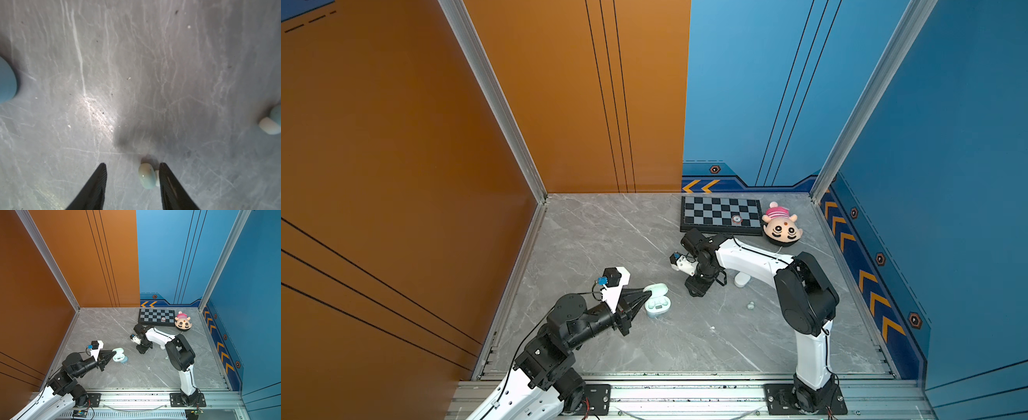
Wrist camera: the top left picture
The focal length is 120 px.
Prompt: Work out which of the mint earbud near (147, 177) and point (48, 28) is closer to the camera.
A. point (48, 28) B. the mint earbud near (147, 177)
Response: A

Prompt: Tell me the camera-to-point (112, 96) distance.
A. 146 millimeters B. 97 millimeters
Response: B

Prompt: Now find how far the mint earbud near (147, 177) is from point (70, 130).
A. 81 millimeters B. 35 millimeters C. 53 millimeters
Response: A

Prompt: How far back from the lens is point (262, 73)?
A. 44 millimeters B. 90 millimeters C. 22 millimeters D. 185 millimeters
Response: B

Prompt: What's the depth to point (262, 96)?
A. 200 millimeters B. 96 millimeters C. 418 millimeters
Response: B

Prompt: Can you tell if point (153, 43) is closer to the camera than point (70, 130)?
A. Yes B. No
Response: A

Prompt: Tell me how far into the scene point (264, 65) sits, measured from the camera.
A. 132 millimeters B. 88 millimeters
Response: B

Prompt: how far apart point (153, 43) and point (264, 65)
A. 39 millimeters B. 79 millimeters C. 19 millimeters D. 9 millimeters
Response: B

